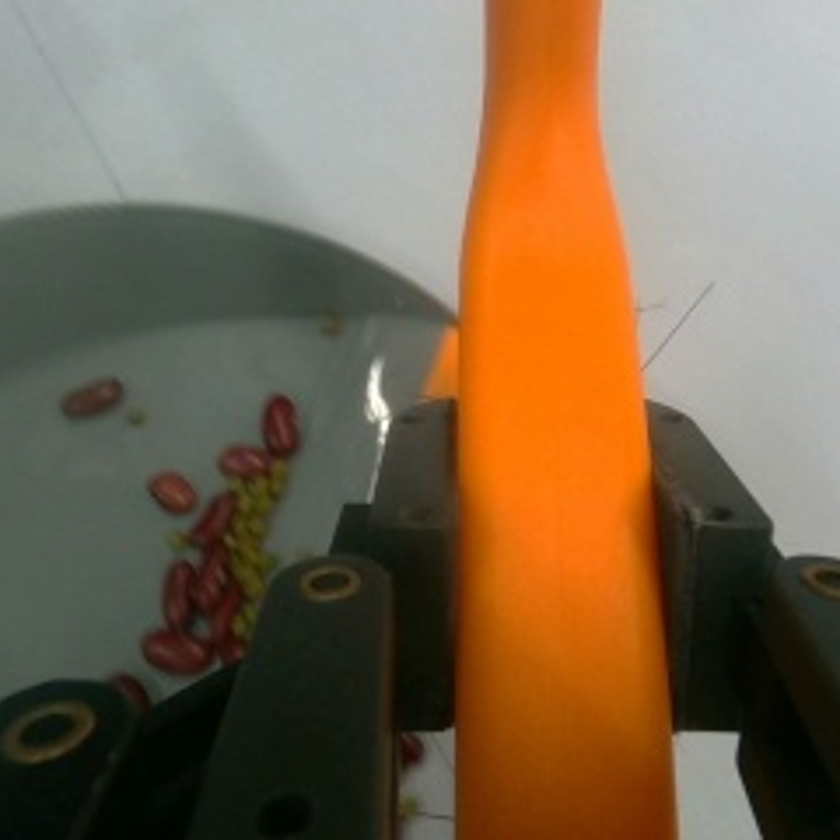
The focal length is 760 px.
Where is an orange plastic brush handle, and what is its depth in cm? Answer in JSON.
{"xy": [565, 687], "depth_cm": 7.5}
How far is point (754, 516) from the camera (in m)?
0.076
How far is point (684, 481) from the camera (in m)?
0.083
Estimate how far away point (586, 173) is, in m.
0.109
